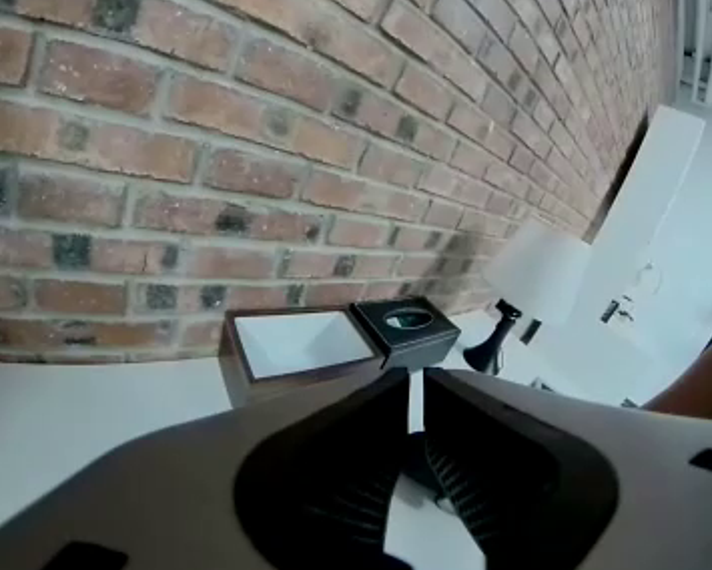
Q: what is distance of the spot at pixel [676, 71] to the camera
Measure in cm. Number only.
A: 106
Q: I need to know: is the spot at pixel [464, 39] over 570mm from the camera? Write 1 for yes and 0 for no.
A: 0
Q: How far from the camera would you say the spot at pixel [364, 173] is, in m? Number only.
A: 0.41
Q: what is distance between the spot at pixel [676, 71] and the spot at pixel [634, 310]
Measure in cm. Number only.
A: 181
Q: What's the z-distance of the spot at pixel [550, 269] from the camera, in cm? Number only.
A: 51
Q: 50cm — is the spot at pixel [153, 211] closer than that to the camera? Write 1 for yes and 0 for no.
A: 1
